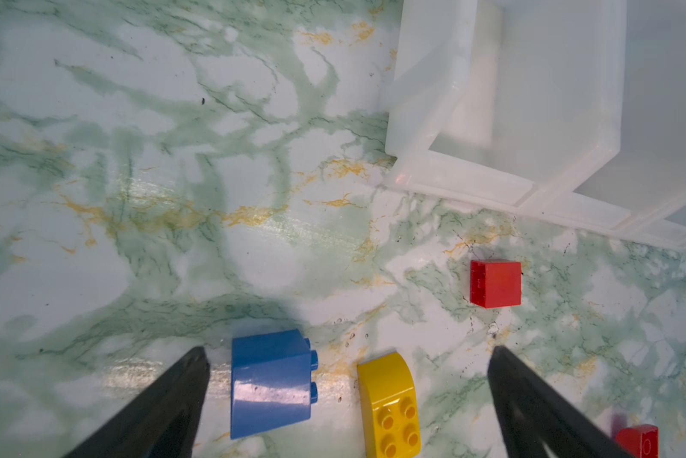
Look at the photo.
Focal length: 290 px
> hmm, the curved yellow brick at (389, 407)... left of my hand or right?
Right
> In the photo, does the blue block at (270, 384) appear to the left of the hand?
Yep
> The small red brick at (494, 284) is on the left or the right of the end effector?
Right
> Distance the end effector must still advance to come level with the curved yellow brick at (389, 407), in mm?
45 millimeters
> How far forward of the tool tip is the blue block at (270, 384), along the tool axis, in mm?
28 millimeters
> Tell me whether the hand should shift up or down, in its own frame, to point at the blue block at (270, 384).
Down
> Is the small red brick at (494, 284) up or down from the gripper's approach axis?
Down
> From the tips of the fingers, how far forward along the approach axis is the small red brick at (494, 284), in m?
0.108 meters
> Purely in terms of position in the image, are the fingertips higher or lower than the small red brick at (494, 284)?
Lower
